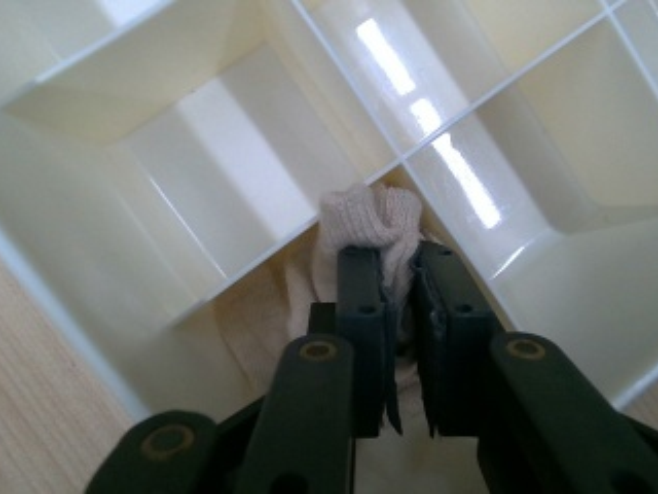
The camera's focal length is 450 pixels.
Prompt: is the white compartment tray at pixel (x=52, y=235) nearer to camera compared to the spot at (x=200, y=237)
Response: yes

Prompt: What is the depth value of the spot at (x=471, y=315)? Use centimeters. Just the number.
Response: 7.4

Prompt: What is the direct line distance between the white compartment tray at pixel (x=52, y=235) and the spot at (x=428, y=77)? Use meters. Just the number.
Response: 0.121

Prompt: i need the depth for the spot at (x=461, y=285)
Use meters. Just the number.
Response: 0.083

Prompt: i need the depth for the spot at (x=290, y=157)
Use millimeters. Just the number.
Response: 150

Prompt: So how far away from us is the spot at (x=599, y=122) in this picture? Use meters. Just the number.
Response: 0.128

